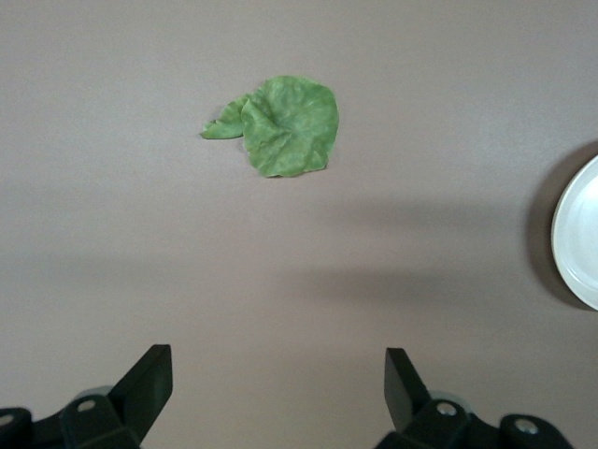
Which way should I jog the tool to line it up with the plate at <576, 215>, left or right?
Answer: Pretty sure it's right.
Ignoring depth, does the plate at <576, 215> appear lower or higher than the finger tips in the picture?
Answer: In the picture, the plate at <576, 215> appears higher than the finger tips.
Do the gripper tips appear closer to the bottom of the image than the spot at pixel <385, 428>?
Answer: No.
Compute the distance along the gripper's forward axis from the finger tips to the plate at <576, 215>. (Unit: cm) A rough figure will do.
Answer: 23 centimetres more.
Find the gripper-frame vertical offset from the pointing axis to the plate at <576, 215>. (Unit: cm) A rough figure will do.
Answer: 6 centimetres up in the tool frame.
